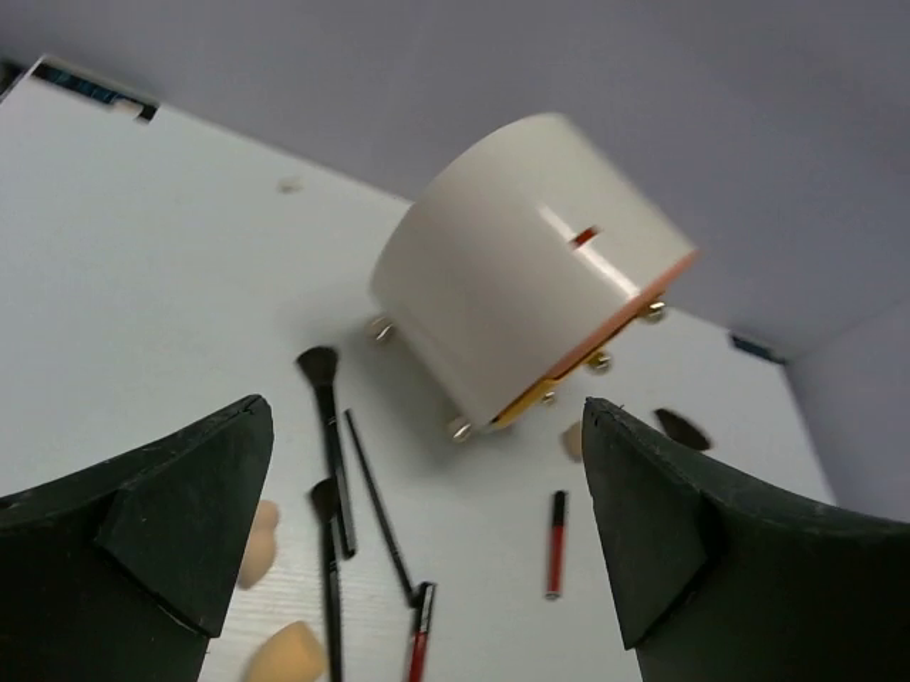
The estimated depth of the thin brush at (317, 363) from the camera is fifty-one centimetres.
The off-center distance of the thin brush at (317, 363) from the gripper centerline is eleven centimetres left.
